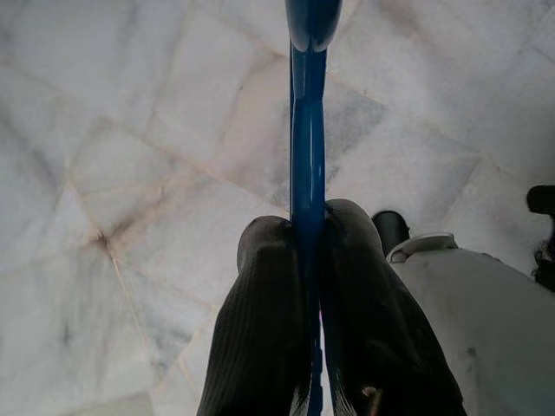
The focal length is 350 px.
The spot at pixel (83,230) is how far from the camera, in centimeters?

~70.5 cm

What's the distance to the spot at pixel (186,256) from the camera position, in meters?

~0.685 m

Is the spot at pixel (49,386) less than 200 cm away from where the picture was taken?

yes

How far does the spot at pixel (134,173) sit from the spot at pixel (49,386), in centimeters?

~48.0 cm

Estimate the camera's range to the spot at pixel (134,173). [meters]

~0.685 m

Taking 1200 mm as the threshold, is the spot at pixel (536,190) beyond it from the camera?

no

